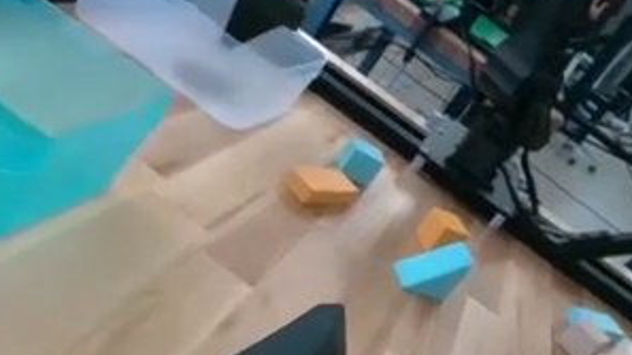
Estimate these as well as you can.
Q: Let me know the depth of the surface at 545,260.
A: 0.728 m
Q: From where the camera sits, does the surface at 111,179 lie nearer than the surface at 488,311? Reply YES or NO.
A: YES
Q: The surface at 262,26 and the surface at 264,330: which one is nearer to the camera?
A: the surface at 264,330
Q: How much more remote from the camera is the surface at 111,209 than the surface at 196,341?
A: 0.055 m
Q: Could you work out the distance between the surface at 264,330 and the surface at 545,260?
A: 0.439 m
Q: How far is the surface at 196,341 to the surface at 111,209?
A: 0.099 m
